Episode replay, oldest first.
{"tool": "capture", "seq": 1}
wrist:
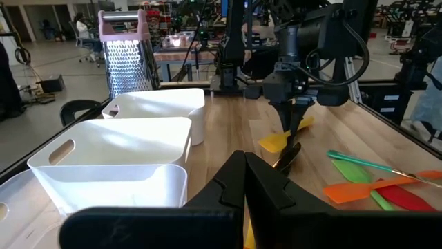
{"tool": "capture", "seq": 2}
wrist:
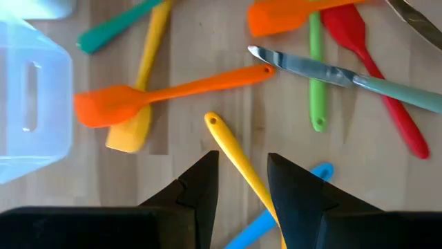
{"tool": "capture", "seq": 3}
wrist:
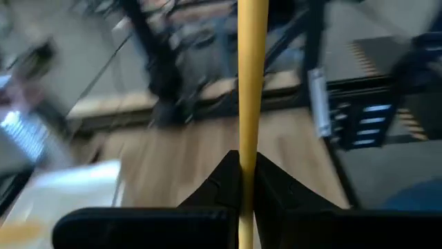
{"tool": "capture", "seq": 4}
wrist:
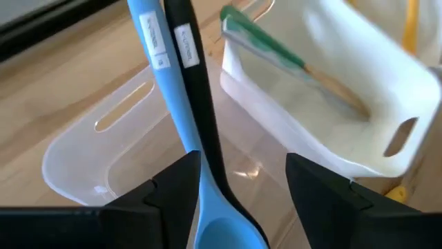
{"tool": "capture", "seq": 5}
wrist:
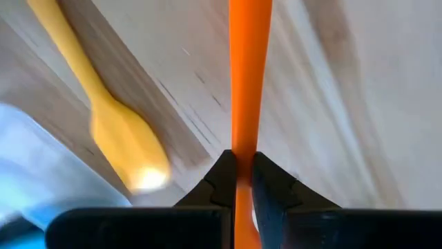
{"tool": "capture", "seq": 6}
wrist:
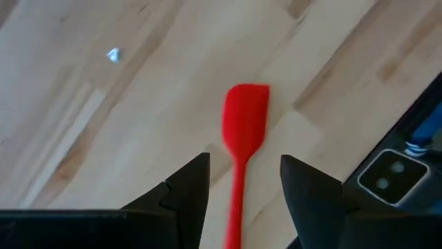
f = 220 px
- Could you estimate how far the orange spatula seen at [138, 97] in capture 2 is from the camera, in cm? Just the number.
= 22.7
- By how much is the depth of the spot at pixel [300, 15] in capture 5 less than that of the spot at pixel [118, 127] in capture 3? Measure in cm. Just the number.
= 56.8
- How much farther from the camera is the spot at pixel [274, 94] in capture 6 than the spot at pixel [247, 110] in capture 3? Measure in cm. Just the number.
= 12.6
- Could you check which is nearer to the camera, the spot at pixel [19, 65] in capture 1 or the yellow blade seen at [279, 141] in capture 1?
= yellow blade seen at [279, 141] in capture 1
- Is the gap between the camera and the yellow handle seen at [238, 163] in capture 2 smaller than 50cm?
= Yes.
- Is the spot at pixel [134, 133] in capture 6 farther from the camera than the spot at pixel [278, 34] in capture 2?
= No.
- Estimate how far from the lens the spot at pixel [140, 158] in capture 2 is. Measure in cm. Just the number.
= 24.0
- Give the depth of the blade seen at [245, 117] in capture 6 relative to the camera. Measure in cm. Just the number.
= 19.5
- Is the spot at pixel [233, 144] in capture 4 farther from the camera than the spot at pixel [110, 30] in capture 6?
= Yes.
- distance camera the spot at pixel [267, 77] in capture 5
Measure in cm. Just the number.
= 12.3
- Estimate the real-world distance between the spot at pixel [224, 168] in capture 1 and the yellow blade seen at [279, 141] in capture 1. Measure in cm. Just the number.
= 36.5
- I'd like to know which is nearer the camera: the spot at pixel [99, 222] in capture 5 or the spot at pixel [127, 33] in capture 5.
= spot at pixel [99, 222] in capture 5
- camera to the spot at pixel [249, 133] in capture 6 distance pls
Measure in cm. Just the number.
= 20.0
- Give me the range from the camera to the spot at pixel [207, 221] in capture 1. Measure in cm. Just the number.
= 3.5
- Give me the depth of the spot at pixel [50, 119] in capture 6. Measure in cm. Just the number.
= 18.5
